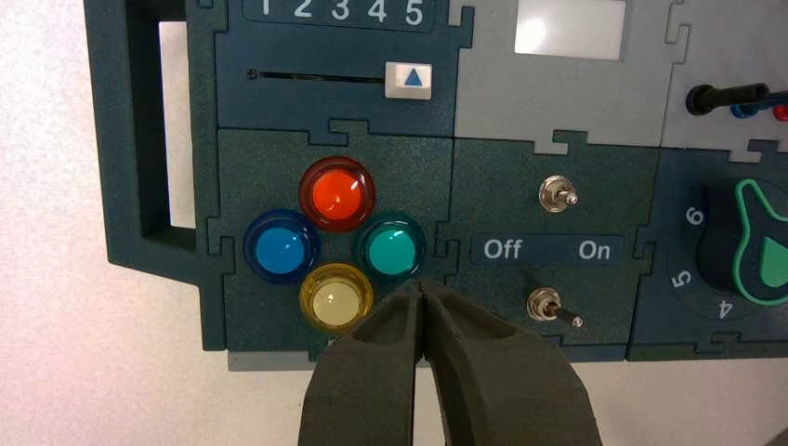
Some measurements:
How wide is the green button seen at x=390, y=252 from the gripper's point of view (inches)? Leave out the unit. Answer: 1.1
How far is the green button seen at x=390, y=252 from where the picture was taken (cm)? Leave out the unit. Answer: 17.2
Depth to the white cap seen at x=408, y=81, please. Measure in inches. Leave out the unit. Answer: 6.1
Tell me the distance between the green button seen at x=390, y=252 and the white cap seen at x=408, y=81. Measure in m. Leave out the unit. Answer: 0.070
